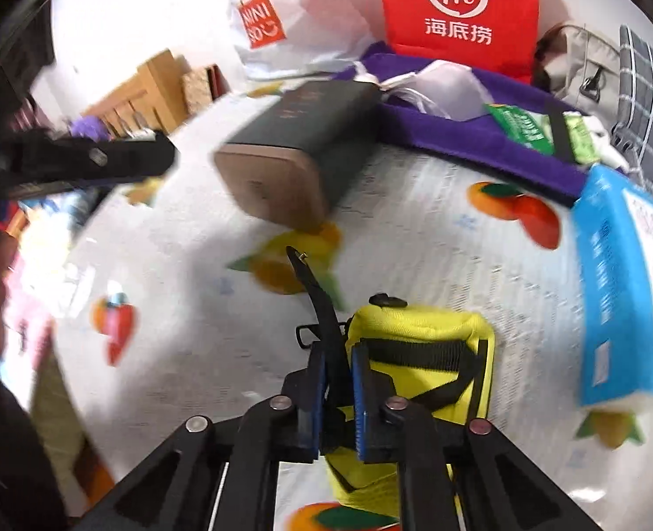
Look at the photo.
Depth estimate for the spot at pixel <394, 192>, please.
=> 193 mm
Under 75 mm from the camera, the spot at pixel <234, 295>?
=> no
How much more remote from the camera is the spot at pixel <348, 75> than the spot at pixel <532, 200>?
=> 105 mm
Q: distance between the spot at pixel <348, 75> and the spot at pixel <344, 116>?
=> 183 mm
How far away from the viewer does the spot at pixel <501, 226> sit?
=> 162 mm
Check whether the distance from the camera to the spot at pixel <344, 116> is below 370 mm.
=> yes
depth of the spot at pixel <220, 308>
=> 164 mm
